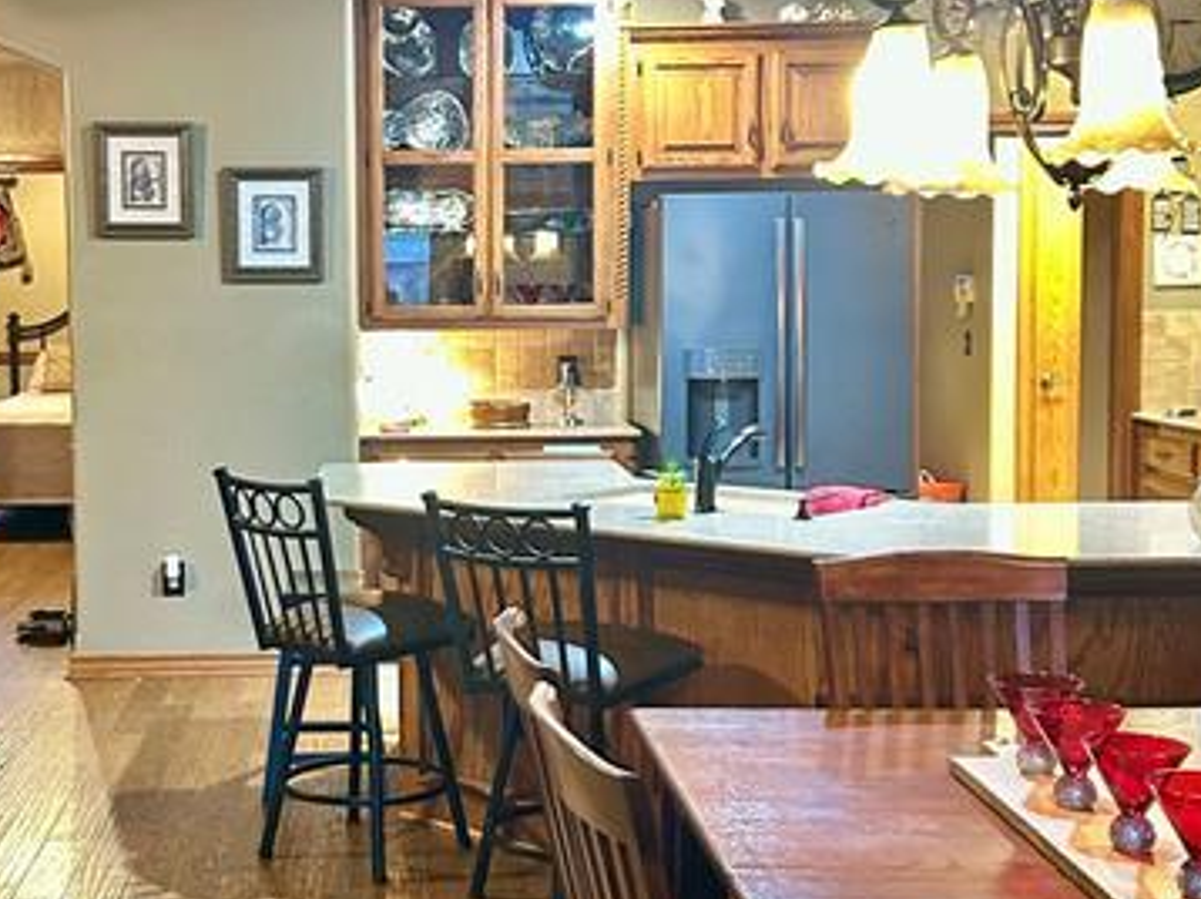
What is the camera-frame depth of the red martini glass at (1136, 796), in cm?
211.3
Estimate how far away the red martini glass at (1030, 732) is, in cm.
238.7
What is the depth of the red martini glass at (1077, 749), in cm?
225.4
